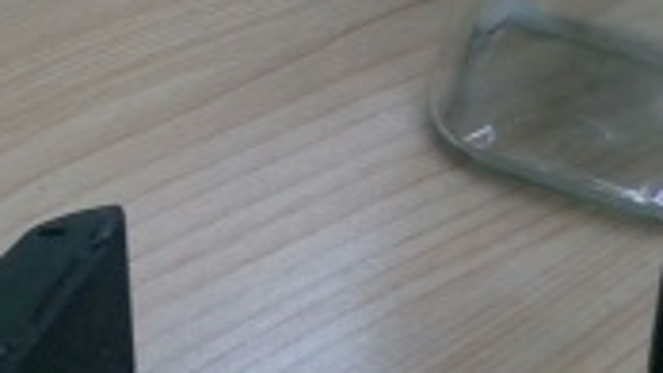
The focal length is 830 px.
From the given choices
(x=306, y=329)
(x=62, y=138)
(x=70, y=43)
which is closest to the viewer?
(x=306, y=329)

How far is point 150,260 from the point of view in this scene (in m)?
0.163

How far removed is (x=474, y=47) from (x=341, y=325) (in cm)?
6.3

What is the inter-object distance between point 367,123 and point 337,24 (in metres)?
0.037

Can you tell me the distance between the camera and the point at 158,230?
0.550ft

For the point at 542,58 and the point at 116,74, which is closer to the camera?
the point at 542,58

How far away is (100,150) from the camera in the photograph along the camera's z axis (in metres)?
0.180

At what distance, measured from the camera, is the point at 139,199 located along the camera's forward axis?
0.172m

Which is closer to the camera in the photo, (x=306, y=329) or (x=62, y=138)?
(x=306, y=329)

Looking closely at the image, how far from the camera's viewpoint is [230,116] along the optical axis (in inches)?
7.58

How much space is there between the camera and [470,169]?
0.624 feet

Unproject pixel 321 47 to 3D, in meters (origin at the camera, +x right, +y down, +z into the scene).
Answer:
(-0.003, -0.035, 0.213)

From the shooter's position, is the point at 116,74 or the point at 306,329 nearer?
the point at 306,329

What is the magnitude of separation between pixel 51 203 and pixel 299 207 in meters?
0.051

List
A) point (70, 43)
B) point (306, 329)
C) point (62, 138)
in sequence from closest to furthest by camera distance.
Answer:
1. point (306, 329)
2. point (62, 138)
3. point (70, 43)

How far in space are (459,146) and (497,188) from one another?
1.3 cm

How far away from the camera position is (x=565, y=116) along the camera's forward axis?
17.1cm

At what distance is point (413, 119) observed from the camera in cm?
19.9

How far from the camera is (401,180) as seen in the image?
0.185m

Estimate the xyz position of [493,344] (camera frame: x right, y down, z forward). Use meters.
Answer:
(0.031, 0.031, 0.159)

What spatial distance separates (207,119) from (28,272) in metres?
0.112

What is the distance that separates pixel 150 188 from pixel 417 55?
8.1cm

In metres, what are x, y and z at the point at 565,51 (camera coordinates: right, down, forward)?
(0.045, -0.026, 0.161)
